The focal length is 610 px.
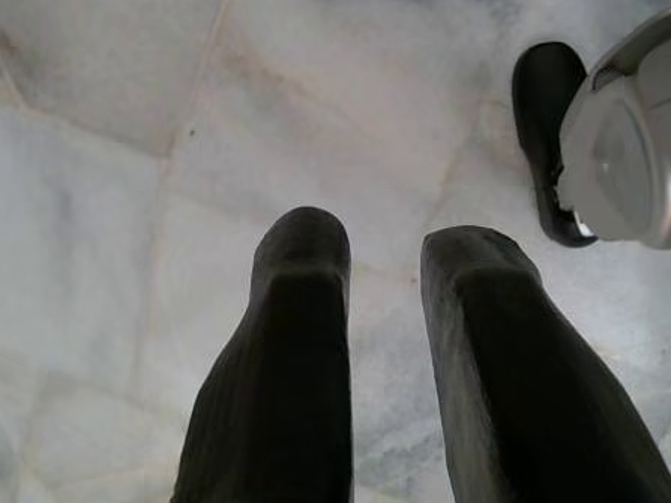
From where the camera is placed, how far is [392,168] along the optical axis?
2.010ft

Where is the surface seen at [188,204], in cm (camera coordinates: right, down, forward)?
(-15.6, -4.9, 64.7)

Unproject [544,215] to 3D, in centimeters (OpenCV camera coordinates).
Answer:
(20.6, -3.5, 59.1)

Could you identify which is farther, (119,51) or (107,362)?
(107,362)

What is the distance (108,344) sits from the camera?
70.2 centimetres

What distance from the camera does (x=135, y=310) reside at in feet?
2.253

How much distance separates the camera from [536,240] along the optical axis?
61.4 centimetres

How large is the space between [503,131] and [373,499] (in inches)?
17.24

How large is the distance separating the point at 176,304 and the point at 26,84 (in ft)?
0.931

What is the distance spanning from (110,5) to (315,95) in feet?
0.754

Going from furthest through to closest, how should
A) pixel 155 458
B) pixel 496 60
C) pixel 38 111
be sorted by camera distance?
pixel 155 458 > pixel 38 111 > pixel 496 60

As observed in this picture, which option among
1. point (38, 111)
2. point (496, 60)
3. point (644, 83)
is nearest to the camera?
point (644, 83)

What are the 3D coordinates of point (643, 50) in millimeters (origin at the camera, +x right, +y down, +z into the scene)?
(142, -93, 271)

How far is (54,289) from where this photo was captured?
2.274 ft

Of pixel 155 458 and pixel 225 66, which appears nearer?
pixel 225 66

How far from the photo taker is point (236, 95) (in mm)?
611

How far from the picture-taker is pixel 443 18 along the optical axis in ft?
1.866

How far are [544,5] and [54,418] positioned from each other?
27.93 inches

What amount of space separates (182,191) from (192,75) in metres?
0.121

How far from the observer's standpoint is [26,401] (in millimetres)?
738

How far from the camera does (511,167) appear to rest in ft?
1.965

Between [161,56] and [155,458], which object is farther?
[155,458]

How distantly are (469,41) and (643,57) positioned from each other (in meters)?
0.327
